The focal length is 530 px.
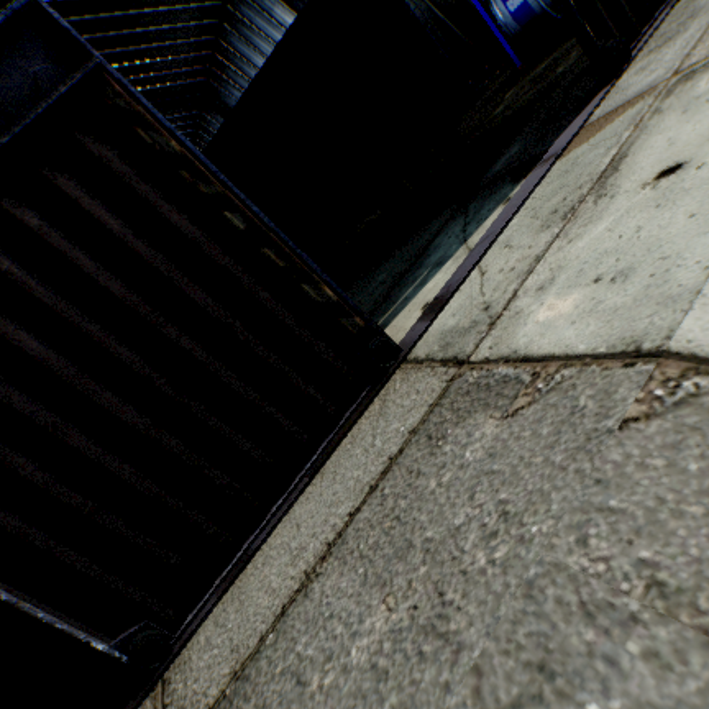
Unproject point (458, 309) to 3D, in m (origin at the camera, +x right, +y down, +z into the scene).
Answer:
(1.31, -0.52, 6.42)

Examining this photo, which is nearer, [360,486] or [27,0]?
[360,486]

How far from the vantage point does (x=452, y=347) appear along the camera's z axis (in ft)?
18.8

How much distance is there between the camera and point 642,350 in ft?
10.8

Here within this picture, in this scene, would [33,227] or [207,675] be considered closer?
[207,675]

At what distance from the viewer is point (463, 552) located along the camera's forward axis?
322 cm

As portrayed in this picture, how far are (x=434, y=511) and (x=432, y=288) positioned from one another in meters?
4.69

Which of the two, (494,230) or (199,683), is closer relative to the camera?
(199,683)

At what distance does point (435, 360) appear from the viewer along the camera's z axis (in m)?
5.84

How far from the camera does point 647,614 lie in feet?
7.13

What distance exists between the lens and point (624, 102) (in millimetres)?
7150

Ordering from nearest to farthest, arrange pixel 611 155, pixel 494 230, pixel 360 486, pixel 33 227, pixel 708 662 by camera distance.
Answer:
1. pixel 708 662
2. pixel 360 486
3. pixel 33 227
4. pixel 611 155
5. pixel 494 230

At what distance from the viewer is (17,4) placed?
552 centimetres

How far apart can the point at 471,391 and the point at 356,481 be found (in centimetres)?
149

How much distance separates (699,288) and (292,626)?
3932mm

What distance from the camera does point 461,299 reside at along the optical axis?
658 centimetres

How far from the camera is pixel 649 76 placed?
23.4 feet

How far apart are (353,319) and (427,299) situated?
1.54 meters

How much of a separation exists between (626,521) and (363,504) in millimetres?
2593

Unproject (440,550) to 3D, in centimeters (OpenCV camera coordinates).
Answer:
(60, 134, 340)

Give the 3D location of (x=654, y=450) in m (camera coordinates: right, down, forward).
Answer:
(1.67, 0.54, 2.73)

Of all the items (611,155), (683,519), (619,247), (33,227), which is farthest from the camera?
(611,155)

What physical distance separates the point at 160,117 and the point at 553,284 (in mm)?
4349
